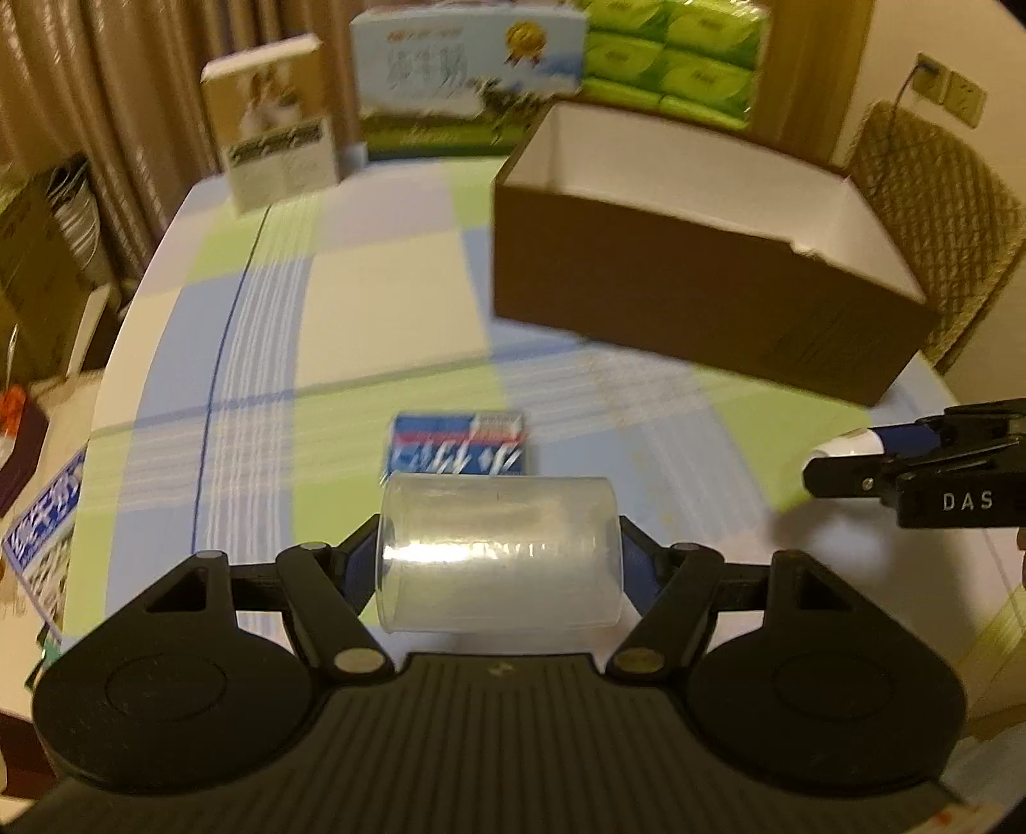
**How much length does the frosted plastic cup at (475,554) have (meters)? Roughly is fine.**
It comes to about 0.07 m.

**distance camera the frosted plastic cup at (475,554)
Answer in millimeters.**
124 mm.

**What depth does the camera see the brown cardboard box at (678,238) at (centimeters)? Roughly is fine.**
Its depth is about 27 cm.

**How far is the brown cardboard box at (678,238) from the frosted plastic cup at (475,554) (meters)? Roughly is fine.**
Just about 0.23 m.

